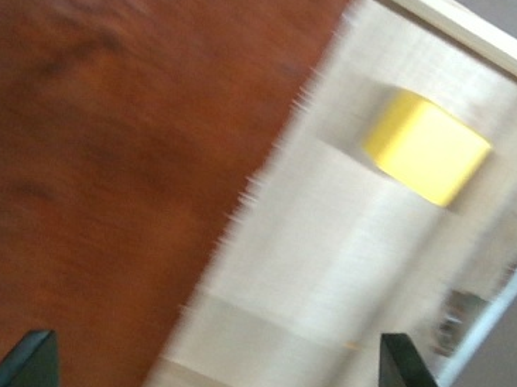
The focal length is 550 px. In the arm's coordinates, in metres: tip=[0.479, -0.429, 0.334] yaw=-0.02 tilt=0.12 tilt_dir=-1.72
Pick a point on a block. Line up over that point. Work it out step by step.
Block: pixel (428, 147)
Spot straight below the gripper: (237, 219)
Gap right in the image ≈ 0.111 m
Gap up in the image ≈ 0.030 m
Image right, in the arm's axes = (cos(yaw), sin(yaw)) = (cos(-0.02), sin(-0.02)) = (1.000, -0.020)
Image up, in the arm's axes = (-sin(yaw), cos(yaw)) = (0.020, 1.000)
Move = gap right × image right + gap up × image up = 0.111 × (1.000, -0.020) + 0.030 × (0.020, 1.000) = (0.112, 0.028) m
Target = tip + move = (0.479, -0.429) + (0.112, 0.028) = (0.591, -0.401) m
Distance to move = √(0.112² + 0.028²) = 0.115 m
Lined up before the move (within 0.02 m)? 0.115 ≥ 0.02, so no
